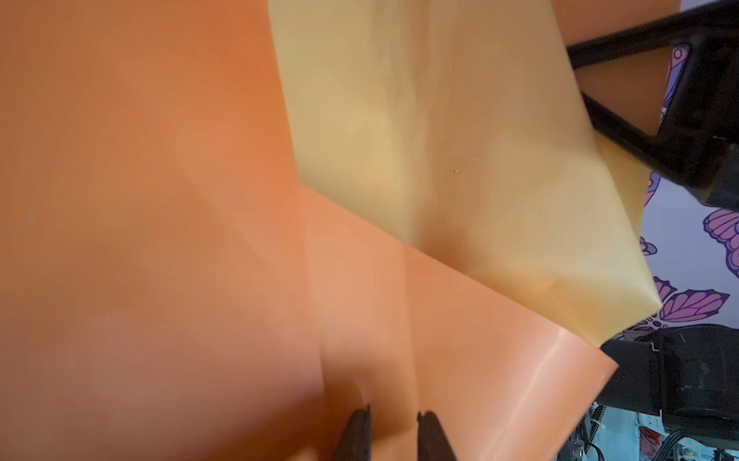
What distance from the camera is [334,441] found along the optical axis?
0.300 feet

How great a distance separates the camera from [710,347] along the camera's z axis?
0.925ft

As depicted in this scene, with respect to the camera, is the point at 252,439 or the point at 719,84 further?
the point at 719,84

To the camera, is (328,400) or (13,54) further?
(328,400)

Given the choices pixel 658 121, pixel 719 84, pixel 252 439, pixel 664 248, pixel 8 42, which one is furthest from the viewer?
pixel 664 248

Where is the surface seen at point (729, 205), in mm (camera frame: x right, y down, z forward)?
(120, -8, 110)

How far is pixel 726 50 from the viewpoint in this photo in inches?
4.70

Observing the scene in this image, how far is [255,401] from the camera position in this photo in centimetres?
8.3

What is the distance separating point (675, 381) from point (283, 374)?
1.193ft

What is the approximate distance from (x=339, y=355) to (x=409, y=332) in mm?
27

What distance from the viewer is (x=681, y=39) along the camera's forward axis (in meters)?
0.129

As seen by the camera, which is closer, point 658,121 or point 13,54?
point 13,54

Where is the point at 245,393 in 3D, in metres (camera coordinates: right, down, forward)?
(-0.027, 0.034, 0.082)

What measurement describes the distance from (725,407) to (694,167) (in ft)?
0.825

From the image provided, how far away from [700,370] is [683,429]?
5.0cm

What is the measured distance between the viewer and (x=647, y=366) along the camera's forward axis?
0.317m

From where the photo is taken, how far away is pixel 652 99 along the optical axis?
141mm

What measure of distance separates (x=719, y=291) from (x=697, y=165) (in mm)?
592

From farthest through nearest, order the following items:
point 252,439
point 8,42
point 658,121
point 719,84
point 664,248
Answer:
1. point 664,248
2. point 658,121
3. point 719,84
4. point 252,439
5. point 8,42

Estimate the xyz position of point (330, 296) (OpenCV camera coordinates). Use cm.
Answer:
(-1.0, 1.6, 9.3)

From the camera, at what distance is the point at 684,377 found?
28.2 cm

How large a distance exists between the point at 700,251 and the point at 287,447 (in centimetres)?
67.9

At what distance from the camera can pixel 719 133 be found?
120mm
